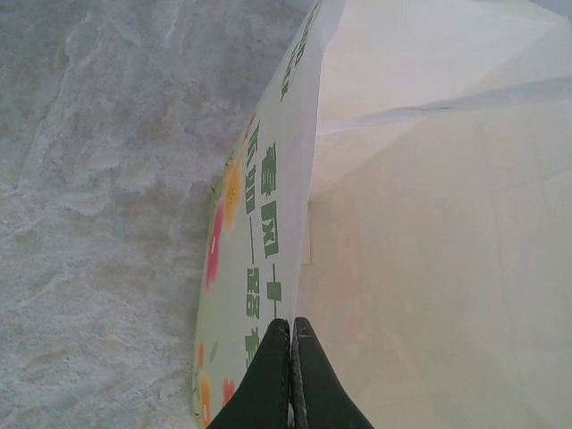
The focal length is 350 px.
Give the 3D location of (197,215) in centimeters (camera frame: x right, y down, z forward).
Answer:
(-8.6, 0.0, 34.6)

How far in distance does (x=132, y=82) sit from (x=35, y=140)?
0.355 feet

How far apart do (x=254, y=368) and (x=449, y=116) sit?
18.9cm

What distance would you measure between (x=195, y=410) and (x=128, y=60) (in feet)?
1.136

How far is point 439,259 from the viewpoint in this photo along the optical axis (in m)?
0.204

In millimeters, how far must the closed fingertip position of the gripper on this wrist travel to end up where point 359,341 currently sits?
158

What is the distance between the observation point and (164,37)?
1.273 feet

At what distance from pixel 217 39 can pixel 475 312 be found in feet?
1.282

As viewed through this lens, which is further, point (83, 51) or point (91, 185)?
point (83, 51)

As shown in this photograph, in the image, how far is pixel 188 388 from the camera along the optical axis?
0.300m

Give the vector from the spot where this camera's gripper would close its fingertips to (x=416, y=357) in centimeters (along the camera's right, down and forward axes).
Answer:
(7.5, 4.9, 10.8)

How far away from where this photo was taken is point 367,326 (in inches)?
9.25

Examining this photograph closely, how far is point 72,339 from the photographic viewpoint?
28.0cm

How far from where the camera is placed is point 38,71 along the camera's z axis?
32.8 centimetres

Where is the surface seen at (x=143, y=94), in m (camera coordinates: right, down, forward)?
(-0.146, -0.126, 0.360)

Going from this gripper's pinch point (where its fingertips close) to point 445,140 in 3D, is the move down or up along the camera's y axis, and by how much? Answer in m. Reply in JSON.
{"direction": "up", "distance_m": 0.076}

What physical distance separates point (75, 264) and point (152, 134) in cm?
14.2

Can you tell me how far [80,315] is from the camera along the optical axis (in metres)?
0.286

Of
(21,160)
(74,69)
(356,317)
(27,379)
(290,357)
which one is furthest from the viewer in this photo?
(74,69)

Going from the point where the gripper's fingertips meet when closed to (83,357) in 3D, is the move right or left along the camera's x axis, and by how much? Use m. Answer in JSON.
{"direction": "left", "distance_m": 0.164}

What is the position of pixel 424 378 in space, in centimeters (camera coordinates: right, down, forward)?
(7.9, 9.2, 19.7)

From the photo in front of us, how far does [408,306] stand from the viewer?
0.214m

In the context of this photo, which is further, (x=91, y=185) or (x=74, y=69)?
(x=74, y=69)

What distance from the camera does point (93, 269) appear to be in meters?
0.299

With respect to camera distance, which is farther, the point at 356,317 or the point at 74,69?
the point at 74,69

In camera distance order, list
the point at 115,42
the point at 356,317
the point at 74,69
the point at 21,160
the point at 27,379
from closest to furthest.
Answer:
the point at 356,317
the point at 27,379
the point at 21,160
the point at 74,69
the point at 115,42
